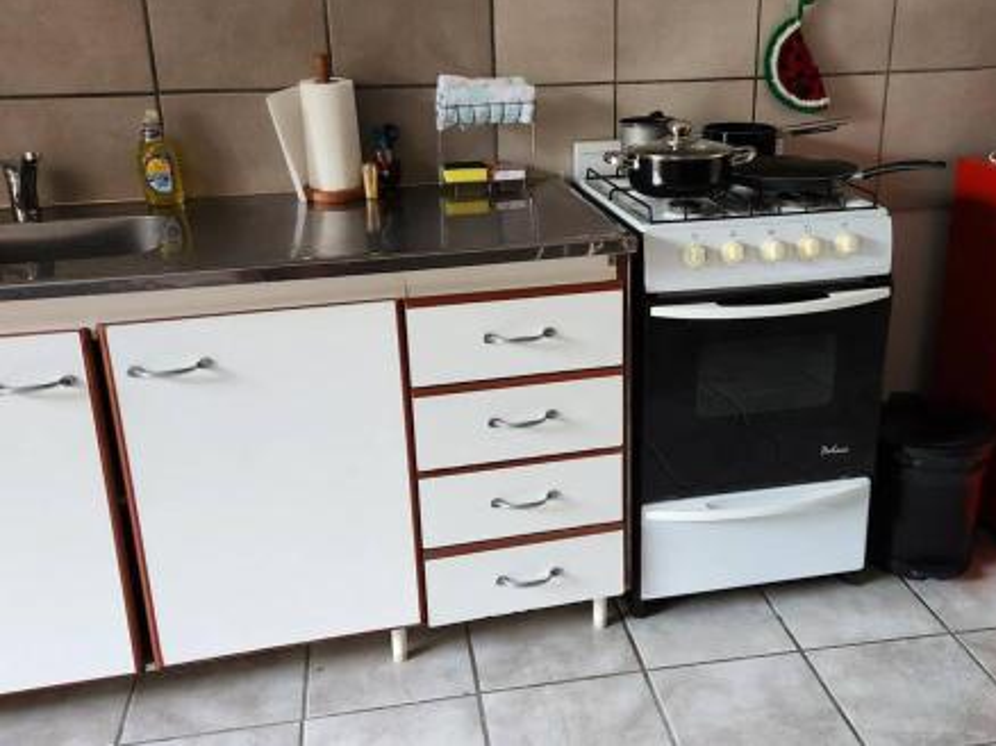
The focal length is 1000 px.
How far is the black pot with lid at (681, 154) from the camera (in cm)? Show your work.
Opposite edges: (606, 161), (756, 155)
Real size ≈ 29.3 cm
Size in the image = √((756 - 606)² + (161 - 155)²) = 150 px
Distance = focal length × real size / size in the image = 1000 × 29.3 / 150 = 195.3 cm
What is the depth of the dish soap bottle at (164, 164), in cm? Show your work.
Opposite edges: (149, 108), (167, 207)
Real size ≈ 20.5 cm
Size in the image = √((167 - 149)² + (207 - 108)²) = 101 px
Distance = focal length × real size / size in the image = 1000 × 20.5 / 101 = 203.0 cm
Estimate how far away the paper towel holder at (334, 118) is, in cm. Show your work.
Opposite edges: (324, 52), (337, 203)
Real size ≈ 31.9 cm
Size in the image = √((337 - 324)² + (203 - 52)²) = 152 px
Distance = focal length × real size / size in the image = 1000 × 31.9 / 152 = 209.9 cm
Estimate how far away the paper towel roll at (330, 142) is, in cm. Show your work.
Opposite edges: (330, 79), (341, 193)
Real size ≈ 23.5 cm
Size in the image = √((341 - 330)² + (193 - 79)²) = 115 px
Distance = focal length × real size / size in the image = 1000 × 23.5 / 115 = 204.3 cm
